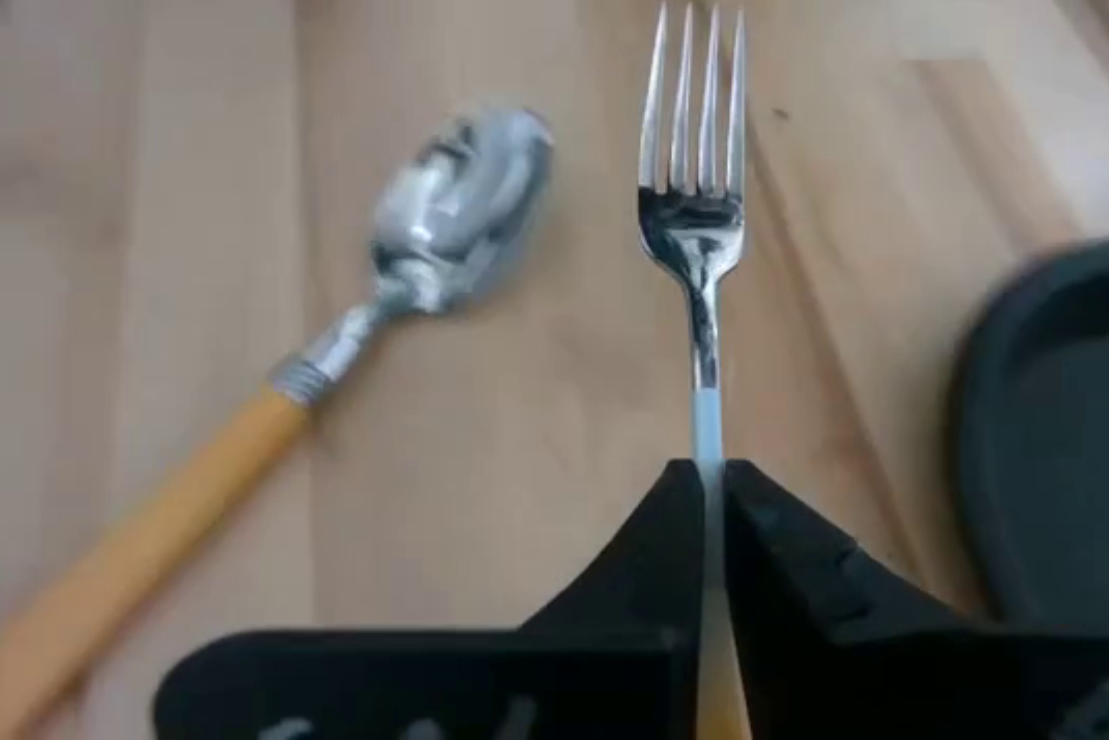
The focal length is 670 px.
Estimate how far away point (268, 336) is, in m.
0.17
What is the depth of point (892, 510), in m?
0.16
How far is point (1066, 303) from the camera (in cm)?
17.0
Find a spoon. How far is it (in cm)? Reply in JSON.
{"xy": [459, 202], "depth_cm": 16.5}
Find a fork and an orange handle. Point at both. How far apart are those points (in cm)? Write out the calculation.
Fork: at (689, 208), depth ~ 14.0 cm
Orange handle: at (59, 635), depth ~ 13.5 cm
Difference across the image ~ 15.5 cm
Depth difference = 14.0 - 13.5 = 0.5 cm
Total distance = sqrt(difference across the image**2 + depth difference**2) = sqrt(15.5**2 + 0.5**2) = 15.5 cm
